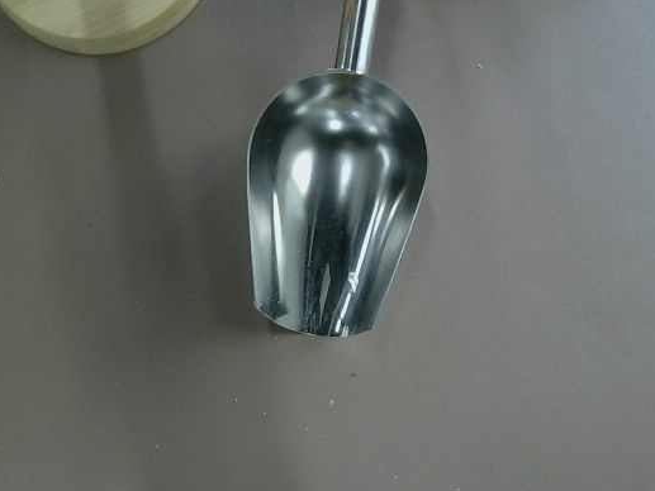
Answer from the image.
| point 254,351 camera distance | 34.9 cm |
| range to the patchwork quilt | Can't see any patchwork quilt |
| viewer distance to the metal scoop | 32.4 cm |
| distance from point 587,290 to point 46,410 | 33.0 cm |
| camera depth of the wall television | Not found |
